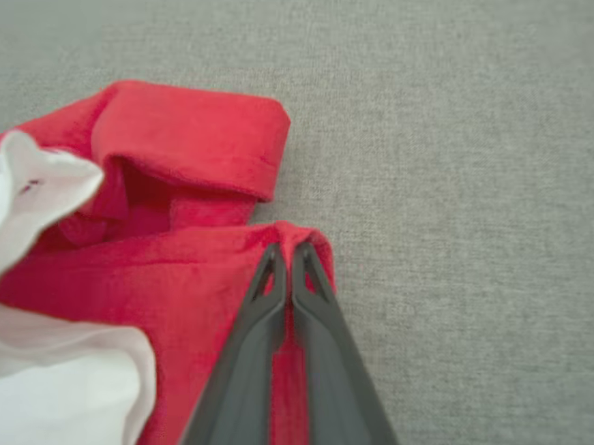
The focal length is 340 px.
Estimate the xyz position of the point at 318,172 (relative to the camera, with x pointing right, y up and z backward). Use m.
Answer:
(0.009, 0.022, -0.149)

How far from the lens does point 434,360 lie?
115 mm

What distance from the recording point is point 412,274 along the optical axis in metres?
0.13

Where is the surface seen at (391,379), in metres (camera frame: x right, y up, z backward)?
(0.031, -0.052, -0.113)

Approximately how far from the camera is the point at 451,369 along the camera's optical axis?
0.372 ft

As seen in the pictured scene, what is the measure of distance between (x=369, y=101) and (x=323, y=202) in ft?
0.20

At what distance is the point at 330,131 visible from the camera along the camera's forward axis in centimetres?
15.9

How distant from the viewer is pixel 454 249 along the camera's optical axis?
0.430 ft

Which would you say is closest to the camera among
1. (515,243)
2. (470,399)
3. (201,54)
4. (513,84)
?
(470,399)

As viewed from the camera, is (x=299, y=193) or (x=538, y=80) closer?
(x=299, y=193)

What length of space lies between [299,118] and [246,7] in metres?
0.11

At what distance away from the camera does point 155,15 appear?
0.711 feet

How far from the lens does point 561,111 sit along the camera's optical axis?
6.29 inches

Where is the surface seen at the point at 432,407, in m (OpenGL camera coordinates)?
(0.044, -0.060, -0.109)

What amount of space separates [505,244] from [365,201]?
0.05 m

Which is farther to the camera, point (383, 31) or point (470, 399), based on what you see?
point (383, 31)

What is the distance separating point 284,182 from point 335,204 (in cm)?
2.4

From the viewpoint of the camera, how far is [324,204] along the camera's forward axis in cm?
14.2

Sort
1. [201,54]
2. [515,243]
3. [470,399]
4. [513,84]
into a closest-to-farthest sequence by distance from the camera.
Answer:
[470,399], [515,243], [513,84], [201,54]

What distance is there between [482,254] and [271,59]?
0.469 feet

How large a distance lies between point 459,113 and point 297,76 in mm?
82

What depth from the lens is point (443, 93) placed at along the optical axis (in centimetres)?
16.7

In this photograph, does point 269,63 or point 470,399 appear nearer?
point 470,399
